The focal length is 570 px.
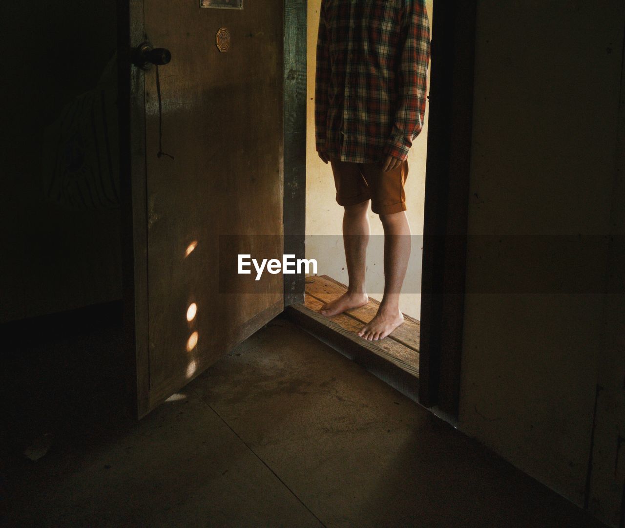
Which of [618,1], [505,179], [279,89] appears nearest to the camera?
[618,1]

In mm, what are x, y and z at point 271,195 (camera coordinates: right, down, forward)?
(-167, -278, 2289)

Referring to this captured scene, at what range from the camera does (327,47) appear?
91.7 inches

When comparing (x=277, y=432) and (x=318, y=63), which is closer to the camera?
(x=277, y=432)

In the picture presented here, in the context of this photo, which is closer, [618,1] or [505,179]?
[618,1]

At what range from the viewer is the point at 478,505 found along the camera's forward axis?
1455 mm

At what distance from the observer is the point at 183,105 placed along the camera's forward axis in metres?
1.71

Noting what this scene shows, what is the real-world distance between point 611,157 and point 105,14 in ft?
7.10

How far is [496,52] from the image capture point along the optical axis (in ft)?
4.86

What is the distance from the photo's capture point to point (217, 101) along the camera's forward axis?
73.1 inches

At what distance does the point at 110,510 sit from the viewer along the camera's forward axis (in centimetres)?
143

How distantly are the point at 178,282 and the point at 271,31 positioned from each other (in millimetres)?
1036

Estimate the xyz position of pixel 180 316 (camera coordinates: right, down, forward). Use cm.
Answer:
(-43, 17, 185)

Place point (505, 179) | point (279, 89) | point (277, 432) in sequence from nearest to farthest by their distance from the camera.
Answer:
point (505, 179) < point (277, 432) < point (279, 89)

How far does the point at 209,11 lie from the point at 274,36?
468mm

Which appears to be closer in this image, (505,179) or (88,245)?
(505,179)

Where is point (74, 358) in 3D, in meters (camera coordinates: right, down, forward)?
(-0.96, 0.38, 2.29)

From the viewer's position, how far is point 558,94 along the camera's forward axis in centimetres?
135

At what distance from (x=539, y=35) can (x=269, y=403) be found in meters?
1.39

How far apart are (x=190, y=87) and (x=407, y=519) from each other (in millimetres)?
1362

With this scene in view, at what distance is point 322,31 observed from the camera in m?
2.33

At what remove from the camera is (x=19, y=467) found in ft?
5.25

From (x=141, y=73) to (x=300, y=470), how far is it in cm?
118
